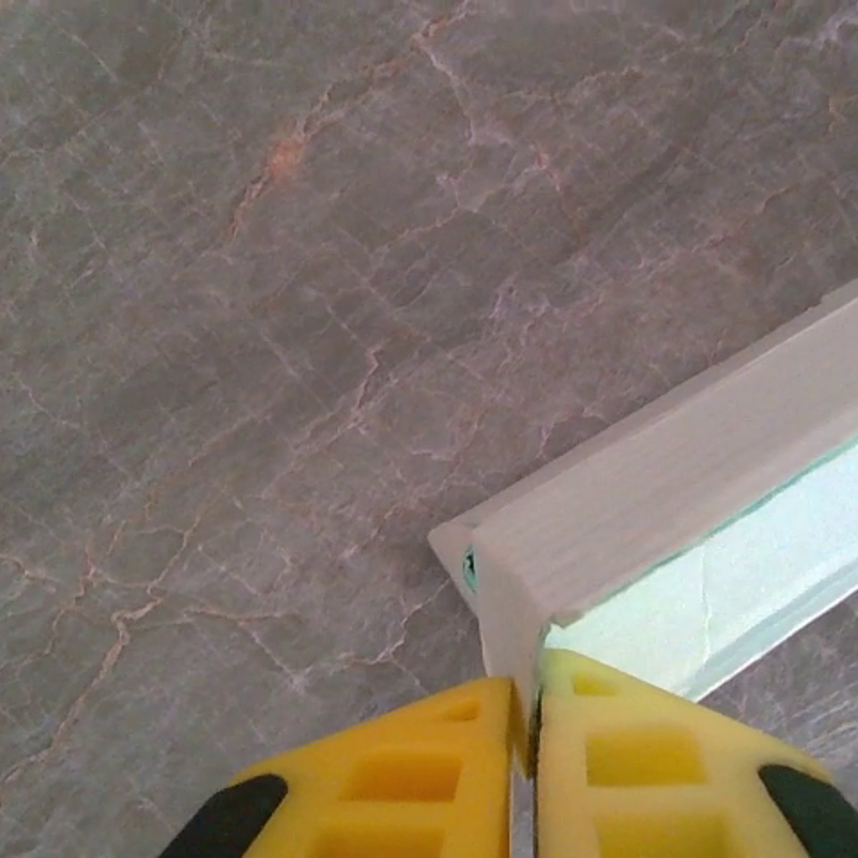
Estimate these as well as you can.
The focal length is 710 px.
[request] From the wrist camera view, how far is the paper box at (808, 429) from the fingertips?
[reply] Approximately 5.4 cm
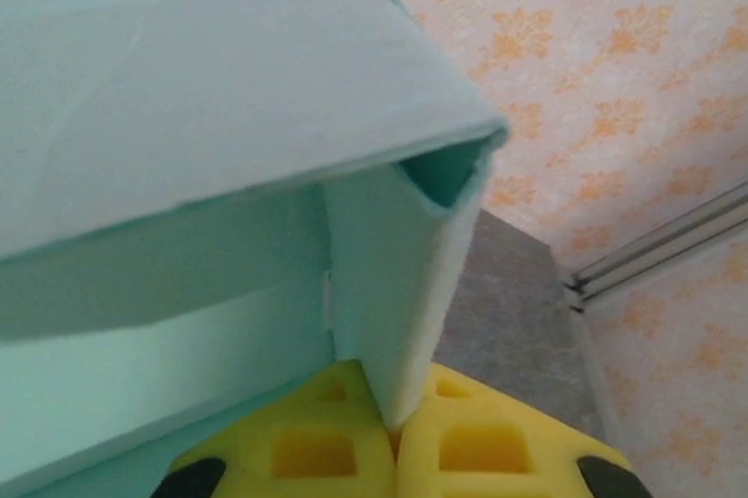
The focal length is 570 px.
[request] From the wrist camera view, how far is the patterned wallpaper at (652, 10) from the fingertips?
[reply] Approximately 42.0 cm
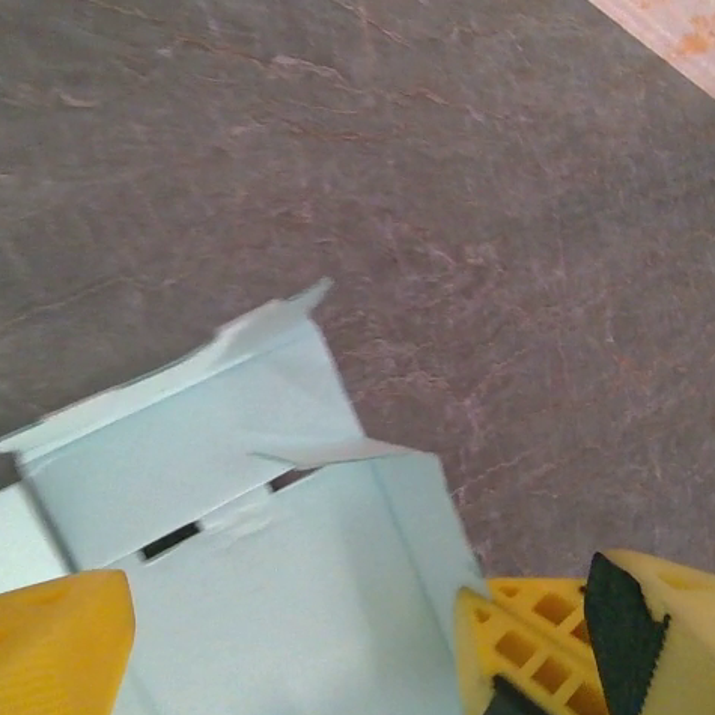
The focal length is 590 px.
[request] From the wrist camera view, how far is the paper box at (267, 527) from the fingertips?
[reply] Approximately 11.7 cm
